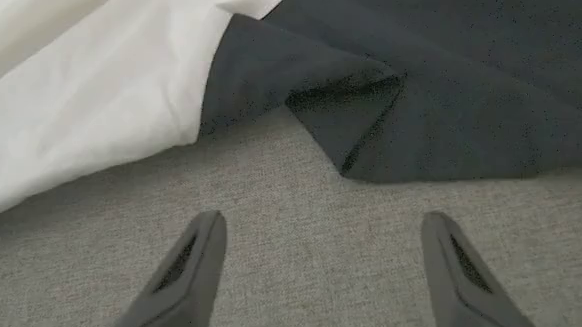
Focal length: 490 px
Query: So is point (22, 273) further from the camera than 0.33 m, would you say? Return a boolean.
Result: false
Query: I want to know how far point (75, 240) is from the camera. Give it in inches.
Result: 8.3 in
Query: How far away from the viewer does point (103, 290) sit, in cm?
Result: 19.4 cm
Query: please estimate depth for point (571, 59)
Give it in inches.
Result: 7.9 in
